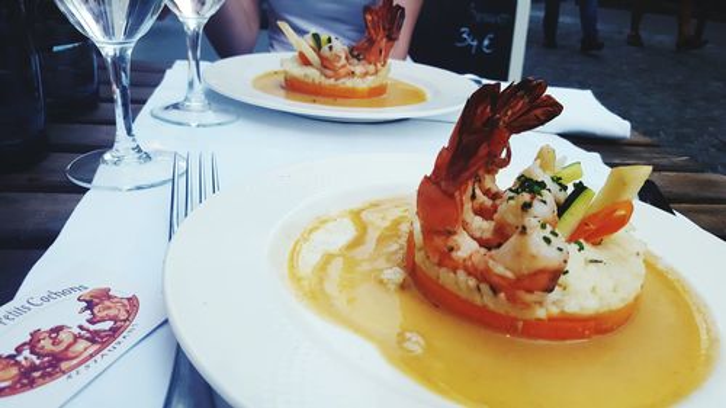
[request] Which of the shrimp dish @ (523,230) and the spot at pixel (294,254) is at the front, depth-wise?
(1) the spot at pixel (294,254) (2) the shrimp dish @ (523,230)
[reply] (2)
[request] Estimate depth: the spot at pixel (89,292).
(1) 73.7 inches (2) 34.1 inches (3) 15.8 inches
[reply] (3)
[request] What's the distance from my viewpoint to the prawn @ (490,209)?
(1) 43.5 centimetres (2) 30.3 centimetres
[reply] (1)
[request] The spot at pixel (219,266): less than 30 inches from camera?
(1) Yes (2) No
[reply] (1)
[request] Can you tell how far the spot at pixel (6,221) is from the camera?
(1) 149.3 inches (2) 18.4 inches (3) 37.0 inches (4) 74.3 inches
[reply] (2)
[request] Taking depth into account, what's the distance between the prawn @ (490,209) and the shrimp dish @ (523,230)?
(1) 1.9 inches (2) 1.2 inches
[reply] (1)
